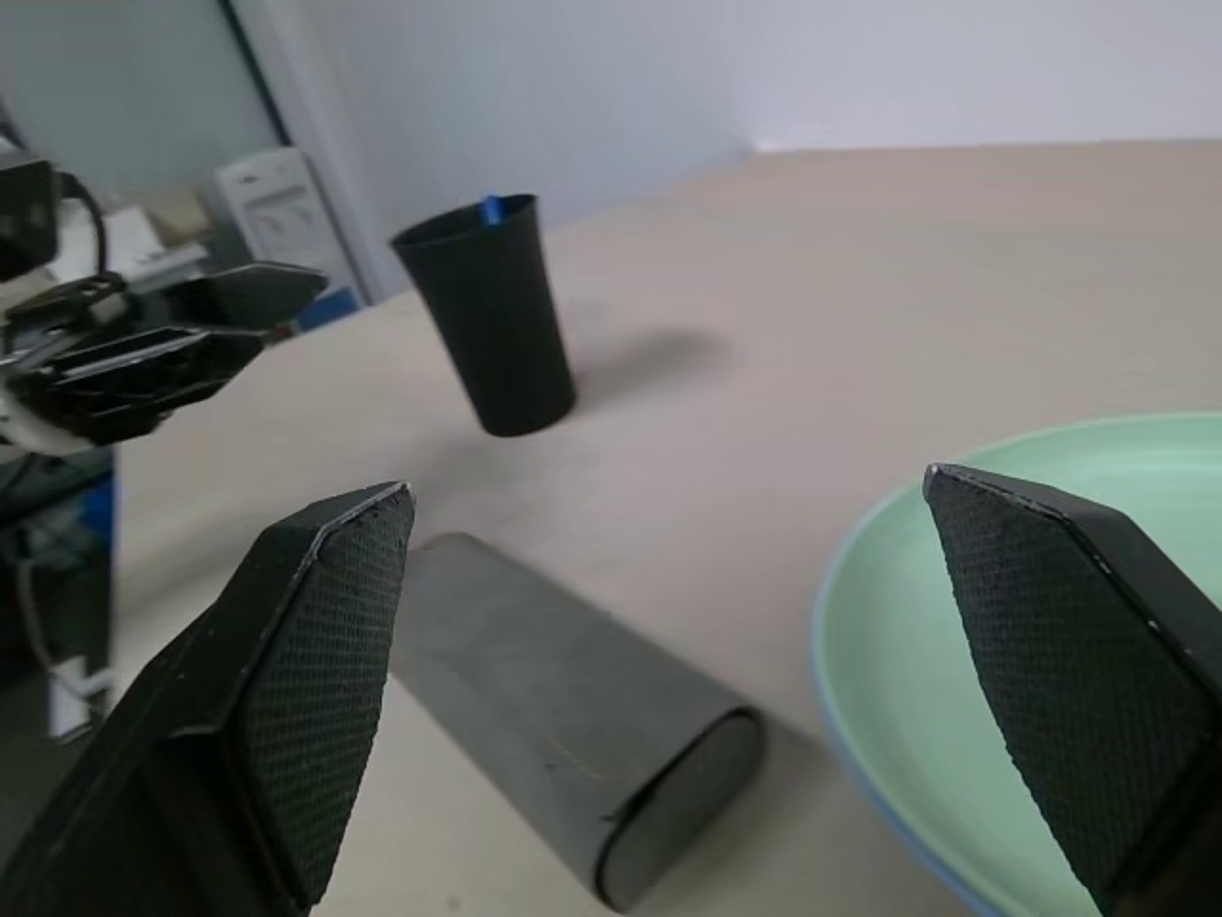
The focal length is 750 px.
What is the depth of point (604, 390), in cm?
45.5
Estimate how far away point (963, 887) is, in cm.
14.0
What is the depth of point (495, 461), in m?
0.413
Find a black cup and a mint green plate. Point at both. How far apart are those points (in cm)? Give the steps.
Black cup: at (516, 363), depth ≈ 41.5 cm
Mint green plate: at (909, 717), depth ≈ 19.8 cm
Gap across the image ≈ 17.6 cm
Depth gap = 41.5 − 19.8 = 21.7 cm
Total distance = √(gap across the image² + depth gap²) = √(17.6² + 21.7²) = 27.9 cm
